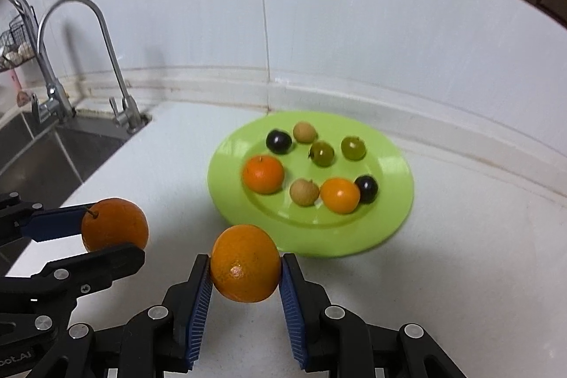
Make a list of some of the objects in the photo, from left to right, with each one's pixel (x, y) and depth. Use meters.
1. dark purple grape: [278, 141]; 0.301 m
2. green plate: [316, 230]; 0.228 m
3. green grape: [322, 154]; 0.281 m
4. green grape: [353, 148]; 0.283 m
5. dark purple grape: [368, 186]; 0.233 m

